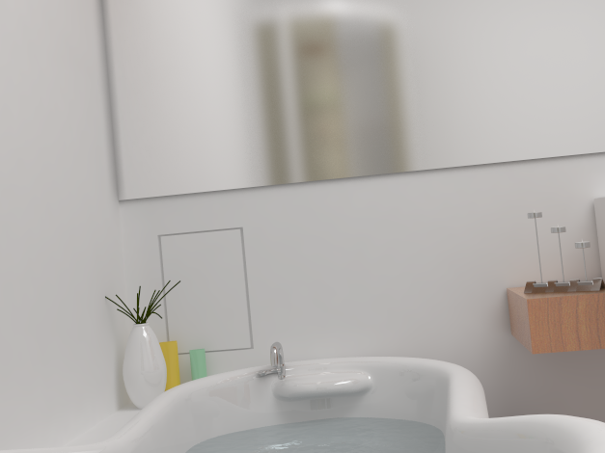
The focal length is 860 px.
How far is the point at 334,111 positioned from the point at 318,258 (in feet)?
1.33

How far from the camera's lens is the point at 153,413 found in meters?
1.75

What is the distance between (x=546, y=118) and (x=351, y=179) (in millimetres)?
540

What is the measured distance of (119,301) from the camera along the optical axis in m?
2.32

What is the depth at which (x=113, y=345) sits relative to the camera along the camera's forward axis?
2.25 metres

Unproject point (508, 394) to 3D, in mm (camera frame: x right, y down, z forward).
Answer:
(542, 444, 2280)

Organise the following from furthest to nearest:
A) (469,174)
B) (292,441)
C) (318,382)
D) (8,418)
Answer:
1. (469,174)
2. (318,382)
3. (292,441)
4. (8,418)

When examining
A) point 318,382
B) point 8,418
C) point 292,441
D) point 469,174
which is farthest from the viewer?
point 469,174

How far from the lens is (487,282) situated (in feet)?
7.50

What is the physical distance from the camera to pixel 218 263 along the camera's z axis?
7.76ft

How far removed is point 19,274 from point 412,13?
124 cm

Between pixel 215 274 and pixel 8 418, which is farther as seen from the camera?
pixel 215 274

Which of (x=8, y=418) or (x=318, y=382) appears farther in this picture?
(x=318, y=382)

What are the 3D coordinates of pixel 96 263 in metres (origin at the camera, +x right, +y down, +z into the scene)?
(-0.52, 0.09, 2.17)

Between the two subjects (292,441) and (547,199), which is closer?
(292,441)

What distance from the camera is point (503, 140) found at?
2.27m

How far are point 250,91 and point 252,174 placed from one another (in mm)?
232

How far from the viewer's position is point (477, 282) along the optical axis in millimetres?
2288

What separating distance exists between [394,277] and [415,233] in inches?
5.1

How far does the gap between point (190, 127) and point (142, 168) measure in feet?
0.58

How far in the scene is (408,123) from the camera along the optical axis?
2300 mm

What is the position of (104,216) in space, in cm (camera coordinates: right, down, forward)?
(-52, -3, 226)

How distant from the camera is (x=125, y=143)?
239cm
